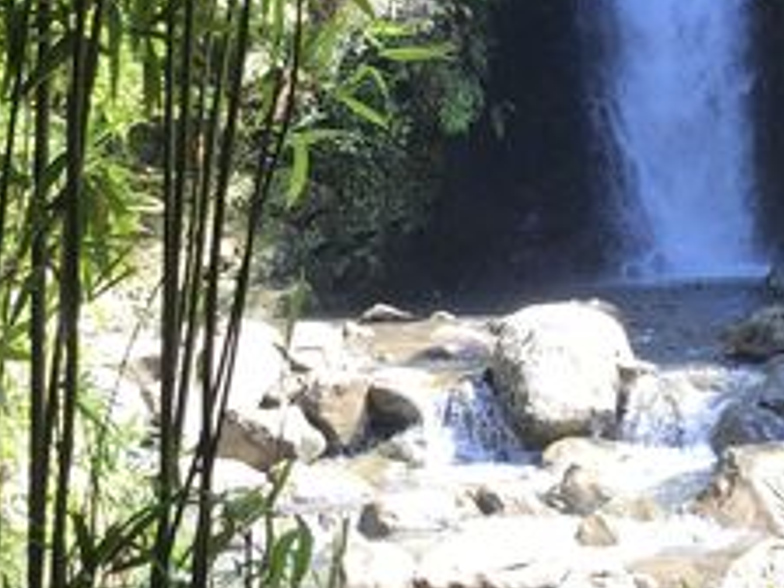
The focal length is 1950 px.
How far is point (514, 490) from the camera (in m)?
7.926
